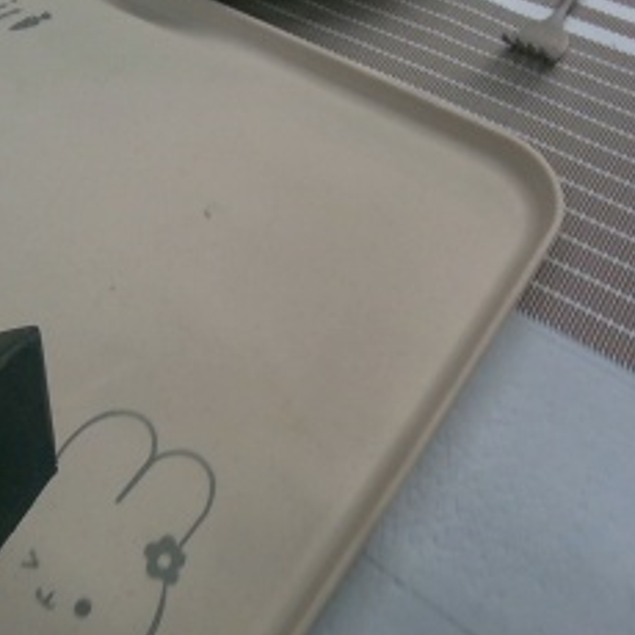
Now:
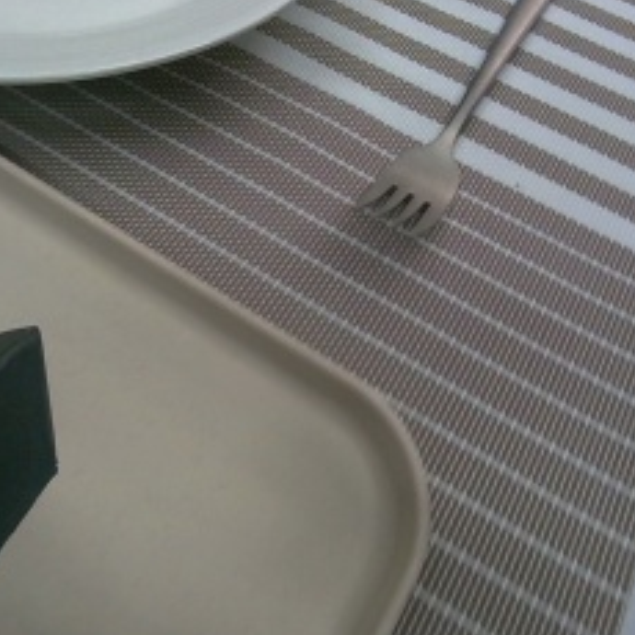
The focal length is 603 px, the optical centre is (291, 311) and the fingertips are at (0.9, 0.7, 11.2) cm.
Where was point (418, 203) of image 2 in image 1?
[538, 55]
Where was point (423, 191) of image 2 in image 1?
[542, 48]
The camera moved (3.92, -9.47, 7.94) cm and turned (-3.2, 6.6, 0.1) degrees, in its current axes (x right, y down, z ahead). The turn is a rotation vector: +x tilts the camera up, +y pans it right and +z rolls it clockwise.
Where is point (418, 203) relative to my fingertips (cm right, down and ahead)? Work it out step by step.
In image 1: (538, 55)
Lens distortion: small
Without the rotation = (538, 55) rotated by (3.2, -6.6, -0.1) degrees = (465, 25)
Shift in y = 25 − 203 = -178 px
Pixels from centre = 25 − 311 = -286 px
Depth = (focal length × move down − pixels from centre × move ahead) ÷ shift = (603 × (-9.47) − (-286) × 7.94) ÷ (-178) = (-5710.41 − (-2270.84)) ÷ (-178) = -3439.57 ÷ (-178) = 19.3 cm
Right of the camera = (x − centre x) × depth ÷ focal length = (418 − 291) × 19.3 ÷ 603 = 4.1 cm
Down from the camera = (y − centre y) × depth ÷ focal length = (203 − 311) × 19.3 ÷ 603 = -3.5 cm
From the fingertips = (right, down, depth) − fingertips = (4.1, -3.5, 19.3) − (0.9, 0.7, 11.2) = (3.2, -4.2, 8.1) cm
Would closing now pinch that exact spot? no
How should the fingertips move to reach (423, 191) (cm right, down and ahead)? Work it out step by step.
In image 1: (542, 48)
Lens distortion: small
Without the rotation = (542, 48) rotated by (3.2, -6.6, -0.1) degrees = (469, 18)
Shift in y = 18 − 191 = -173 px
Pixels from centre = 18 − 311 = -293 px
Depth = (focal length × move down − pixels from centre × move ahead) ÷ shift = (603 × (-9.47) − (-293) × 7.94) ÷ (-173) = (-5710.41 − (-2326.42)) ÷ (-173) = -3383.99 ÷ (-173) = 19.6 cm
Right of the camera = (x − centre x) × depth ÷ focal length = (423 − 291) × 19.6 ÷ 603 = 4.3 cm
Down from the camera = (y − centre y) × depth ÷ focal length = (191 − 311) × 19.6 ÷ 603 = -3.9 cm
From the fingertips = (right, down, depth) − fingertips = (4.3, -3.9, 19.6) − (0.9, 0.7, 11.2) = (3.4, -4.6, 8.4) cm
Would closing now pinch that exact spot? no
